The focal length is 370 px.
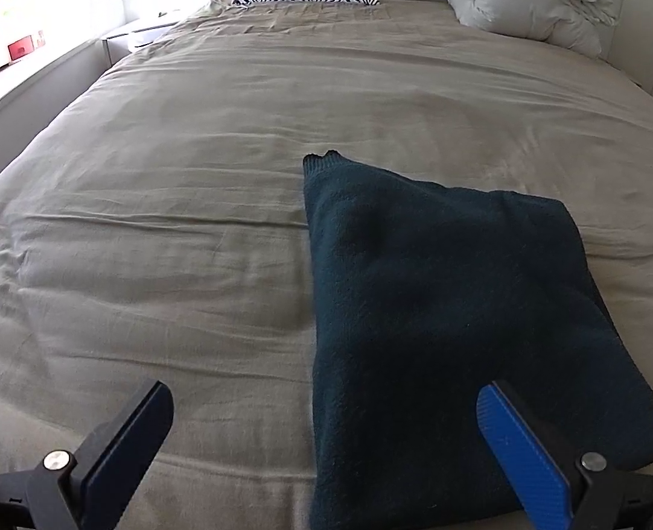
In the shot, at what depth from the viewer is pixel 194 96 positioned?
1.697 feet

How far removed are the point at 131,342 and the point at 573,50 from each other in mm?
1703

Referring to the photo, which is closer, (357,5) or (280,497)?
(280,497)

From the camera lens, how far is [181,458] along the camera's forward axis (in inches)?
7.26

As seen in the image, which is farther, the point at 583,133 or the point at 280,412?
the point at 583,133

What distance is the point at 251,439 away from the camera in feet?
0.647

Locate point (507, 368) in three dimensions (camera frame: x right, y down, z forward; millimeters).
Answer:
(116, 66, 211)

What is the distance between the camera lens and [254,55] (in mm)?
674

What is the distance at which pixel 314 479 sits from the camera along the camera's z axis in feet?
0.603

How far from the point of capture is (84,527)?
0.048 meters

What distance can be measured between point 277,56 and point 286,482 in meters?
0.732

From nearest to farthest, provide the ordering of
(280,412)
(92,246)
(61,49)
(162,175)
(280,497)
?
(280,497) < (280,412) < (92,246) < (162,175) < (61,49)

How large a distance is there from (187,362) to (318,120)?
35.1 cm

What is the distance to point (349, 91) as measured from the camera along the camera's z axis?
1.741 feet

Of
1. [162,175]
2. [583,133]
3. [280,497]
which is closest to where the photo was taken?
[280,497]

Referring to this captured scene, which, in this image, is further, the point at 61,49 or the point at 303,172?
the point at 61,49

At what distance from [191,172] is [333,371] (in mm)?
263

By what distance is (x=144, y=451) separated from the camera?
3.24 inches

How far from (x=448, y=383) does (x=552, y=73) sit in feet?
3.235

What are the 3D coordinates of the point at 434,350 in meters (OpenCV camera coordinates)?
(0.066, 0.052, 0.217)

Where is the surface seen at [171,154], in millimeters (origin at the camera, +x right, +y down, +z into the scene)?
(-179, -130, 391)

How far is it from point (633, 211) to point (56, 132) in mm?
874

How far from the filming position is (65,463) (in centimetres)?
5.9
